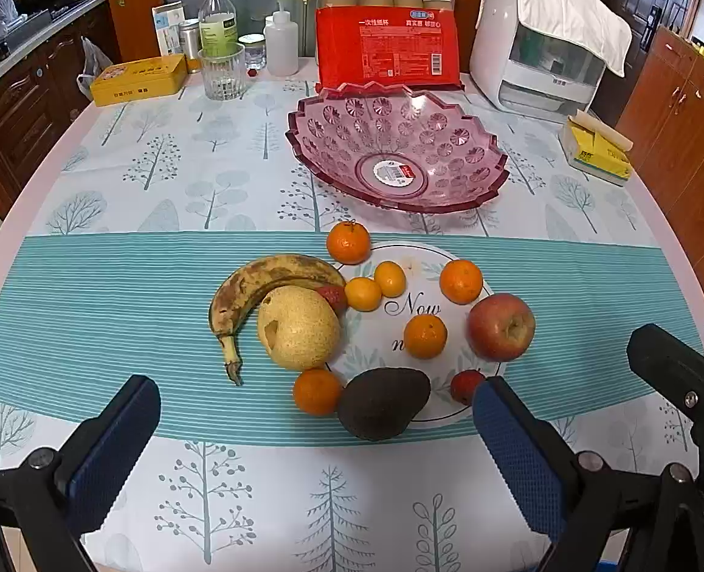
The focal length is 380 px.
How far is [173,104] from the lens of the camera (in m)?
0.552

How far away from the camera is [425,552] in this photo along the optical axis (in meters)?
0.247

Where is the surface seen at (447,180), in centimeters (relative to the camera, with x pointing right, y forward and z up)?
(12.9, 47.1, 13.7)

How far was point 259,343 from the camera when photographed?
335 millimetres

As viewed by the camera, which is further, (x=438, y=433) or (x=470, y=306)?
(x=470, y=306)

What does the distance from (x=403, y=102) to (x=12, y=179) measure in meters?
1.365

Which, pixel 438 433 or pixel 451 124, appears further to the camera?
pixel 451 124

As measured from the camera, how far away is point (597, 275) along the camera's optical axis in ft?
1.425

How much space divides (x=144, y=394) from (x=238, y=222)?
1.125 feet

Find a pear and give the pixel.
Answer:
(300, 326)

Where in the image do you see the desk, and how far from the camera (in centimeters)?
[84, 287], 33.9 centimeters

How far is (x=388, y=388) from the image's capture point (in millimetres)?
275

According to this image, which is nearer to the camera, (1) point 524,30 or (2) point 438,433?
(2) point 438,433

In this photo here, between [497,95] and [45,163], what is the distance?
0.832 meters

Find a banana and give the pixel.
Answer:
[263, 281]

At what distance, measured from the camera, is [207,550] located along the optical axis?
0.226m

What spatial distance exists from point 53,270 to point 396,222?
1.391 ft

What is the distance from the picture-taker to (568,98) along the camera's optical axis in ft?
1.930

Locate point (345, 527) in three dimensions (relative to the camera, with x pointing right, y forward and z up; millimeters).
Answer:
(0, 254, -193)

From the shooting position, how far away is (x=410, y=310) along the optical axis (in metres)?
0.373
